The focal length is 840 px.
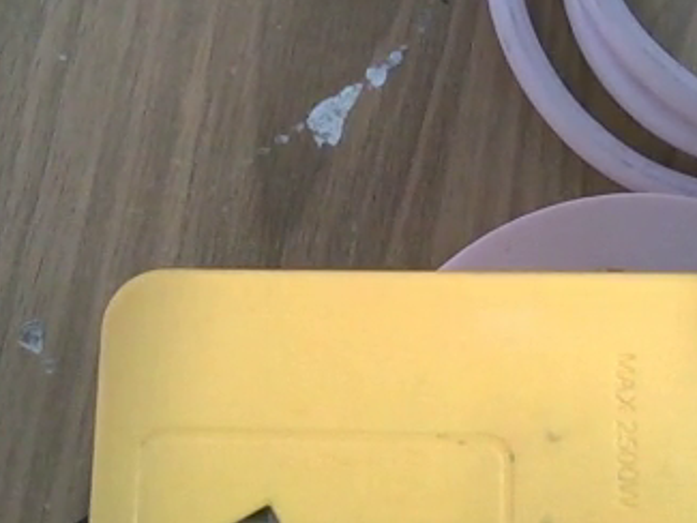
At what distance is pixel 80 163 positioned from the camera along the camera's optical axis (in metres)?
0.166

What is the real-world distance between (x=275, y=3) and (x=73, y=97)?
43mm

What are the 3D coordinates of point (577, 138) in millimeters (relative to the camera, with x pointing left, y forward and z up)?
(-45, 159, 24)

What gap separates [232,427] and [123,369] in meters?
0.011

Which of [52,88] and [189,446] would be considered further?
[52,88]

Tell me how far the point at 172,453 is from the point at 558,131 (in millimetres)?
113

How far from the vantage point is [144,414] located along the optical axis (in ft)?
0.242

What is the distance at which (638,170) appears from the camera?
15.7cm

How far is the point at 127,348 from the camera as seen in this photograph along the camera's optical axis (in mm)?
75

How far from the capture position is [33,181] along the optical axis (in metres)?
0.166

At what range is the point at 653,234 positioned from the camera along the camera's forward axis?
0.428 ft

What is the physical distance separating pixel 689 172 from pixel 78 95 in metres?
0.121

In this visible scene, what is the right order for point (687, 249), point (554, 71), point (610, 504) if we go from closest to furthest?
point (610, 504) → point (687, 249) → point (554, 71)

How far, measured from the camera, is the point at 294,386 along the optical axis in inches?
2.84

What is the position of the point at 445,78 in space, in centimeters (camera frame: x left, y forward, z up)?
(-1.9, 16.6, 3.6)

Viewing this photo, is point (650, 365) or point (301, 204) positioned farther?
point (301, 204)

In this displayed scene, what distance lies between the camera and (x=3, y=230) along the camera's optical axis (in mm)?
165

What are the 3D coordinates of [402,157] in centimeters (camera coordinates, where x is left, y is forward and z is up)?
(-1.1, 16.4, 2.0)

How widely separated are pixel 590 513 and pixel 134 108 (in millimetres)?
127

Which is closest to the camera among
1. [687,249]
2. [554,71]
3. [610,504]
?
[610,504]

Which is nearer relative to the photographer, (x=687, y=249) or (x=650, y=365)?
(x=650, y=365)

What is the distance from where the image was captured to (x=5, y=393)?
16.1 cm
